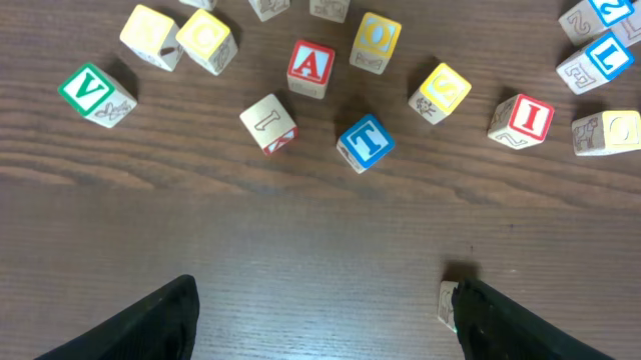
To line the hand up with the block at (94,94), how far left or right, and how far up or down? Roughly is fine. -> left: 0.16 m / up: 0.03 m
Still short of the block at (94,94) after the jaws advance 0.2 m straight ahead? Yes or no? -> no
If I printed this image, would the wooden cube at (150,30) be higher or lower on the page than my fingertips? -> higher
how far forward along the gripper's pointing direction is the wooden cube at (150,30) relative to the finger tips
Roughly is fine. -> 0.19 m
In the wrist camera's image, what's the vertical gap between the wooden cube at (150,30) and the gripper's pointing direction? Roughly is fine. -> up: 0.07 m
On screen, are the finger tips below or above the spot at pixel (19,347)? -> above
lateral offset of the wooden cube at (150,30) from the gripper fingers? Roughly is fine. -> left: 0.12 m
